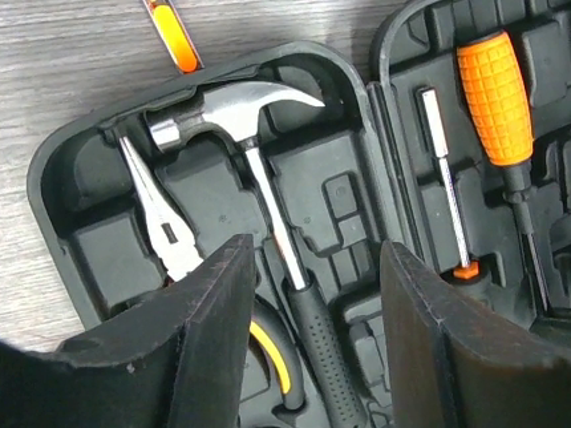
**Which direction, left or right as seen in the image, should the ribbed orange tool handle @ (x=495, y=92) be nudged to get it farther from the pliers @ (x=170, y=233)?**
right

**Asked which side of the pliers @ (x=170, y=233) the ribbed orange tool handle @ (x=495, y=92) is on, which answer would be a lie, left or right?**
left

